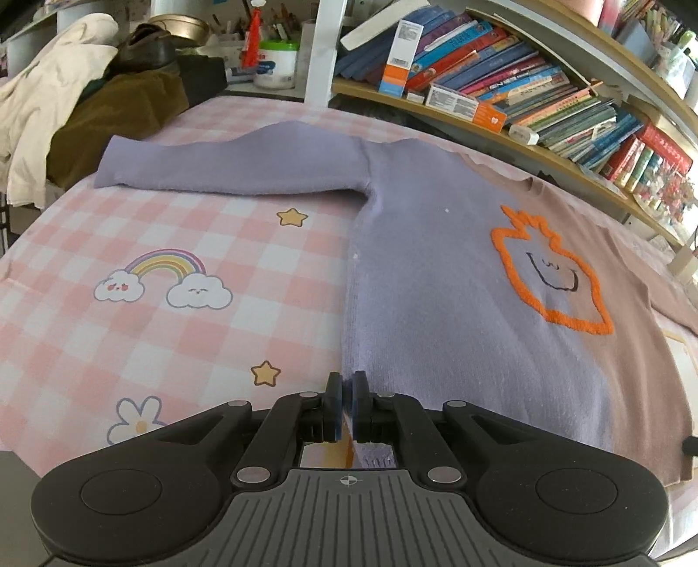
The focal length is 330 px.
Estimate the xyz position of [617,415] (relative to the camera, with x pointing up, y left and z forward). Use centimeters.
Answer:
(-9.0, -21.0, 18.0)

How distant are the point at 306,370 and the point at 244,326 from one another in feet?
0.152

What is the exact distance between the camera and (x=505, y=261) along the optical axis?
0.271 m

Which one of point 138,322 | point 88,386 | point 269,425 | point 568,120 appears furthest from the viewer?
point 568,120

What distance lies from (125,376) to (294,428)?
5.19 inches

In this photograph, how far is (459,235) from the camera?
0.282m

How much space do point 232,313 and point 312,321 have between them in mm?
50

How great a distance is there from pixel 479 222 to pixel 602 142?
19.64 inches

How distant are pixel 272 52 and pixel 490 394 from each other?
632 mm

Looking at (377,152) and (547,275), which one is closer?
(547,275)

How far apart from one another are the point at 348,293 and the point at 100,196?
270 millimetres

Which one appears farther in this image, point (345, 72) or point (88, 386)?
point (345, 72)

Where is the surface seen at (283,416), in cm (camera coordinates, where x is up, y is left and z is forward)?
(-3.2, 1.8, 8.5)

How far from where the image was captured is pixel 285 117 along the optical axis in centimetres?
42.3

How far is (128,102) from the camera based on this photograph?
28.5 centimetres

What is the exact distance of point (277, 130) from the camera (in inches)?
12.63

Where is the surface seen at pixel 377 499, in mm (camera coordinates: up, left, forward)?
(-37, -5, 53)

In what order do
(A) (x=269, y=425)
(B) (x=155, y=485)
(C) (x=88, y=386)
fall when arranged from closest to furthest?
1. (B) (x=155, y=485)
2. (A) (x=269, y=425)
3. (C) (x=88, y=386)

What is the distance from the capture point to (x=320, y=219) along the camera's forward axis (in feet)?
0.878

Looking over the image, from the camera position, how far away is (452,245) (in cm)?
26.7

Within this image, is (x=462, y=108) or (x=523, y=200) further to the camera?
(x=462, y=108)

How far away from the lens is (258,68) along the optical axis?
48.8 centimetres

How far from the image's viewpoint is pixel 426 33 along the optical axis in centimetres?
42.2
